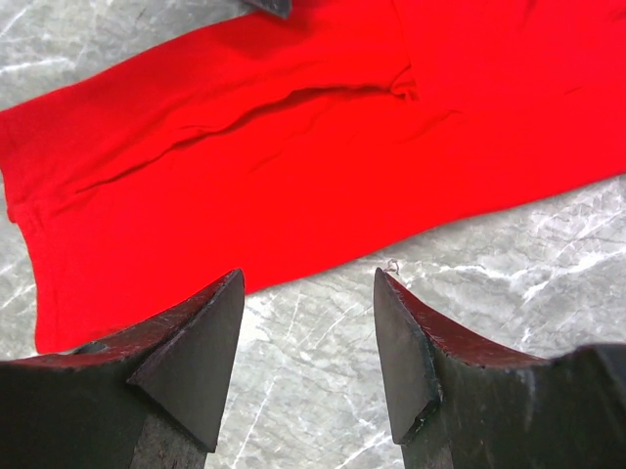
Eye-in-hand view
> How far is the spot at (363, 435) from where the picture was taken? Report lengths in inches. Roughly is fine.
11 in
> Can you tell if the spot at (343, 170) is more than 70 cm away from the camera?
no
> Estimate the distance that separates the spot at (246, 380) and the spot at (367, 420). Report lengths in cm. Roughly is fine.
10 cm
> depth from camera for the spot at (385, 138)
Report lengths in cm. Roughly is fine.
31 cm
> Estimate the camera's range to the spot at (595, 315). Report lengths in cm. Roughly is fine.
27 cm
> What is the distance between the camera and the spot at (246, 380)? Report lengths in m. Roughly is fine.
0.31 m
